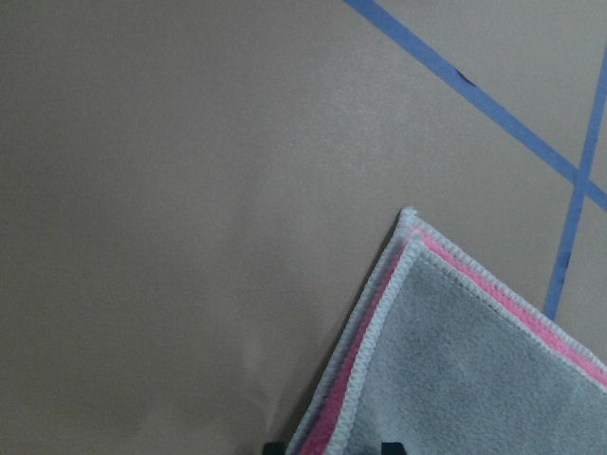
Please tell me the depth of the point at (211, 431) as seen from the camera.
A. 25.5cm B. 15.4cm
B. 15.4cm

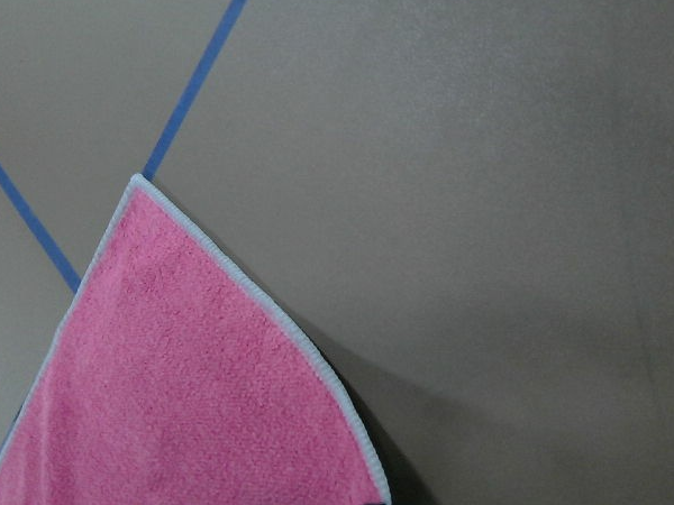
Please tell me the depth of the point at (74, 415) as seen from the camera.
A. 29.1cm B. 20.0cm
A. 29.1cm

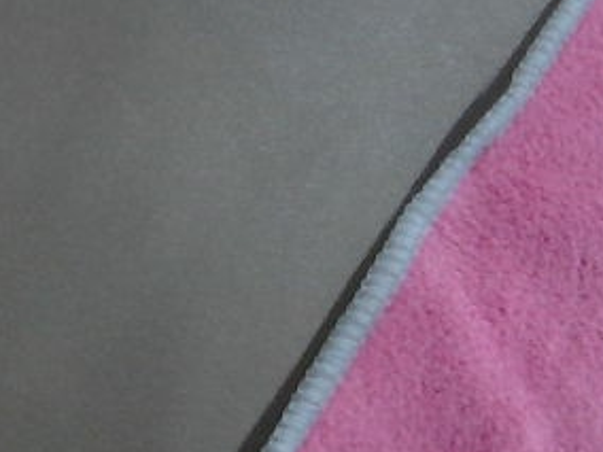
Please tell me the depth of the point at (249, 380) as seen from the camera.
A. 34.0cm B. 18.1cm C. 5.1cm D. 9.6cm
B. 18.1cm

